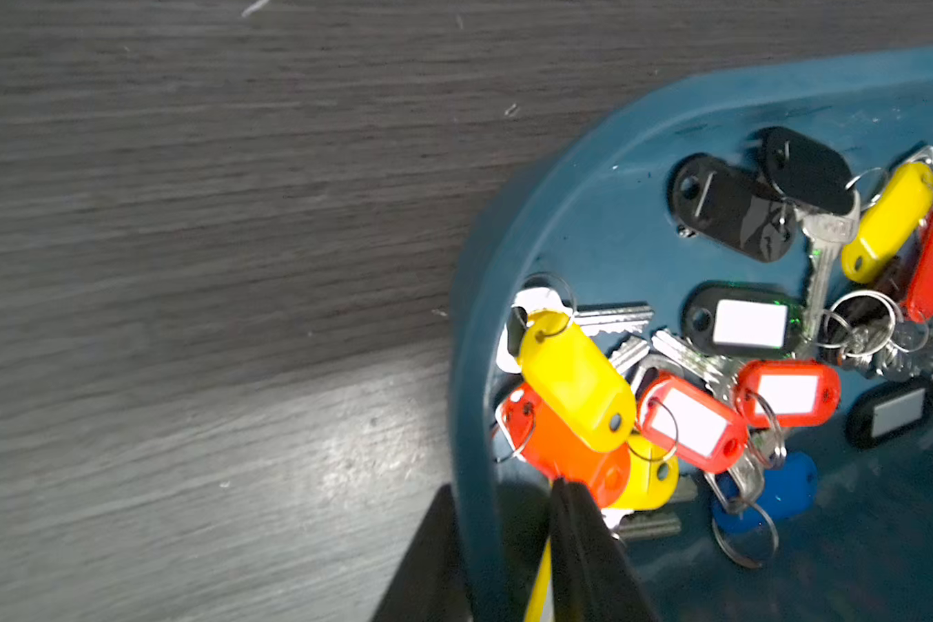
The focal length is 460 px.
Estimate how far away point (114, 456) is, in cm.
10.9
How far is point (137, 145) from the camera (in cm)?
10.1
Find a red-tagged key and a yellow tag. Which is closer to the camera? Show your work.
Red-tagged key: at (687, 422), depth ~ 13.5 cm
Yellow tag: at (889, 224), depth ~ 15.7 cm
Comparison: 13.5 < 15.7
Closer: red-tagged key
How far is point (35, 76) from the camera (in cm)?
9.4
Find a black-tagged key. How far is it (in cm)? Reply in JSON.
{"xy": [728, 206], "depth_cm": 13.1}
